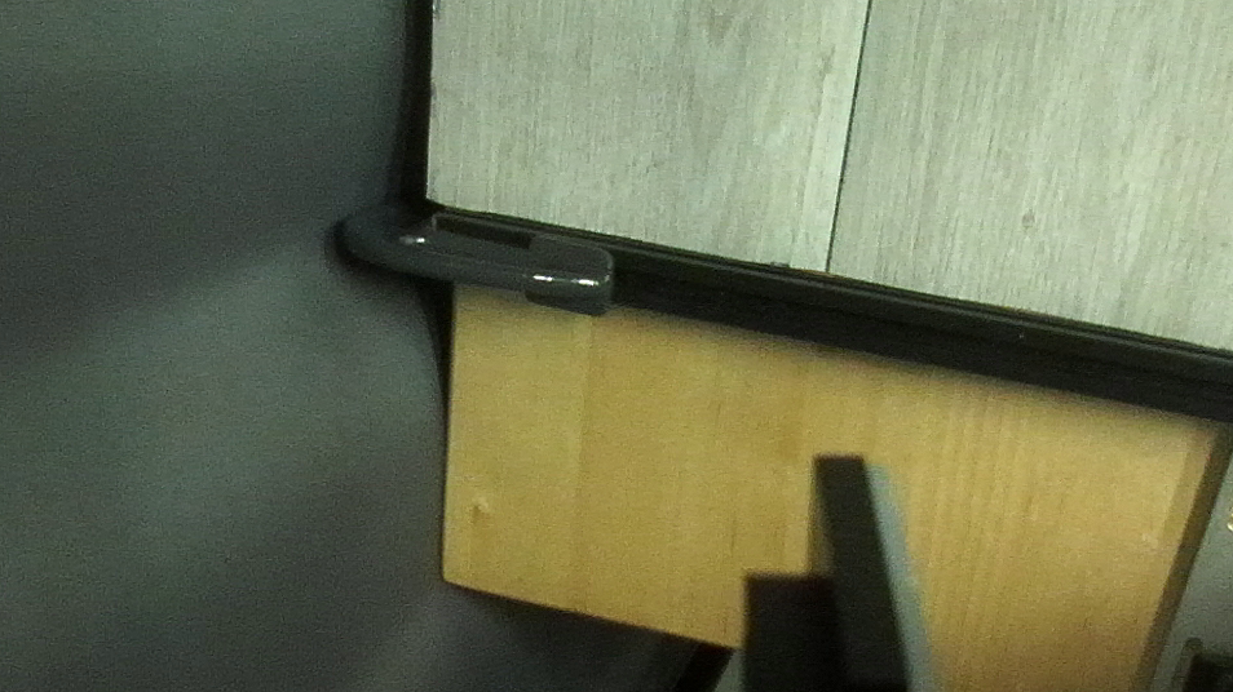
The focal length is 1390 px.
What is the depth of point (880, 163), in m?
0.49
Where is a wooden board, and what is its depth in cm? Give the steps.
Location: (642, 424)
Edge pixels: (452, 427), (1176, 582)
Apparent size = √((1176 − 452)² + (582 − 427)²) = 740 px
True size ≈ 28.8 cm
Distance = focal length × true size / apparent size = 1390 × 28.8 / 740 = 54.1 cm
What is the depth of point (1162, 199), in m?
0.47
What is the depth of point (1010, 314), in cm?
49.1
